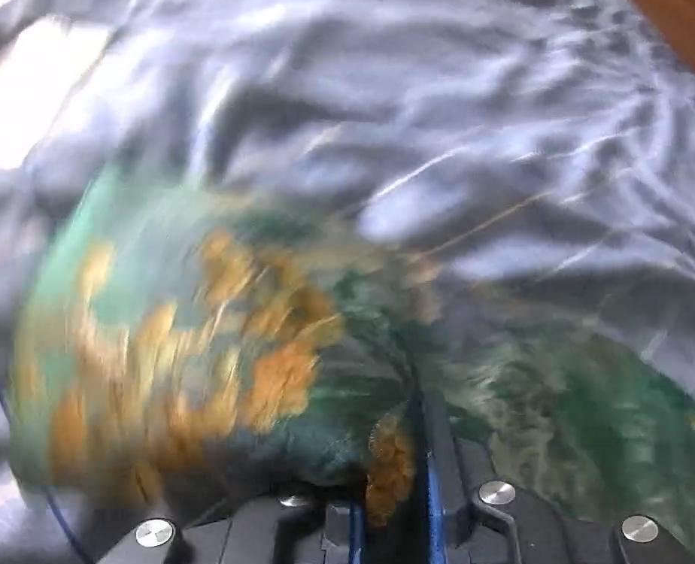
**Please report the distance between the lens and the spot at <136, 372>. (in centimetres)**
9.8 cm

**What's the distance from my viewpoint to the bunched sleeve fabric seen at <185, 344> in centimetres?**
10.1 cm

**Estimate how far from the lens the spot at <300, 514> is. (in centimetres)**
7.9 cm

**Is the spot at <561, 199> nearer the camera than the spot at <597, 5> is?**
yep

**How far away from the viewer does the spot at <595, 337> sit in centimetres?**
20.6 cm

